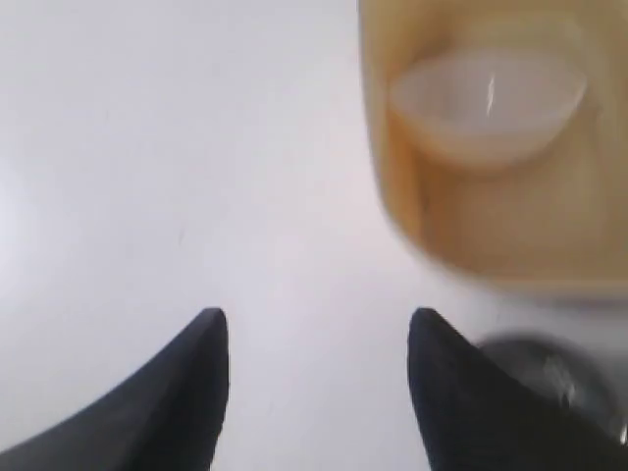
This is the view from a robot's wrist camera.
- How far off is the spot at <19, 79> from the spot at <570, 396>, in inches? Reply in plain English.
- The real-world distance between the spot at <570, 396> and the spot at <19, 79> is approximately 20.2 in.
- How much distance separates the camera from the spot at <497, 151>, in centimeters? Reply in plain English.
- Seen from the camera, the spot at <497, 151> lies at a depth of 34.4 cm.
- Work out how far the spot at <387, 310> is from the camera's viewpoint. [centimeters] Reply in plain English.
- The distance from the camera to the spot at <387, 310> is 34.0 cm.
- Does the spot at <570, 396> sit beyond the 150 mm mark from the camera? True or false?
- true
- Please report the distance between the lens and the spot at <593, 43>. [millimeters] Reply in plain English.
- In this image, the depth of the spot at <593, 43> is roughly 344 mm.
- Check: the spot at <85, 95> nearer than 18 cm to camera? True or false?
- false
